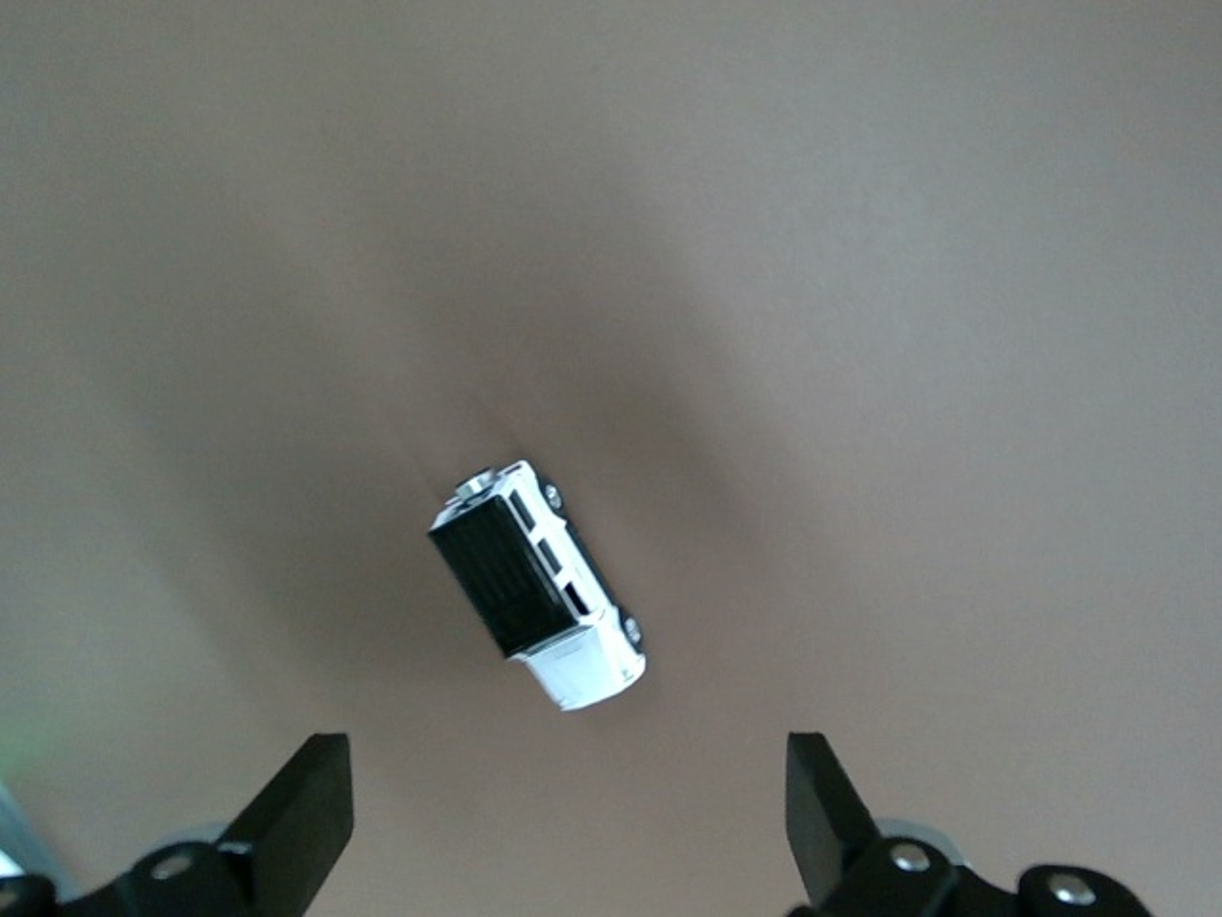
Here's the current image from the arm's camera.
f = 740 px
how wide the white jeep toy near [503, 533] is?
About 5.9 cm.
how long is the white jeep toy near [503, 533] actually, not in the image
About 12.5 cm.
i need the depth for the white jeep toy near [503, 533]
About 33.4 cm.
